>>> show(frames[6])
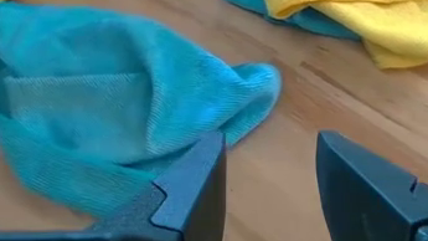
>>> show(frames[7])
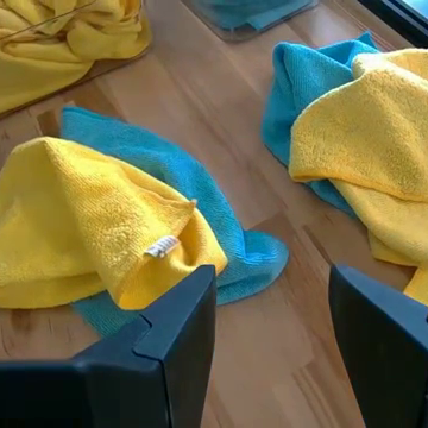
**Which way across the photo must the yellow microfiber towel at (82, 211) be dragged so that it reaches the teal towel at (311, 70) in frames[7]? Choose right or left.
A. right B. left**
A

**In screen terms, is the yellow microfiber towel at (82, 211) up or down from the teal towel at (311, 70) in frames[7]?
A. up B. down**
B

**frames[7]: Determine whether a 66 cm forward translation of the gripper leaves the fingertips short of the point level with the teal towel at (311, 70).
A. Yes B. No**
B

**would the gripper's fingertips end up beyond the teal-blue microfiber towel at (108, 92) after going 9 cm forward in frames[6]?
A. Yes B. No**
B

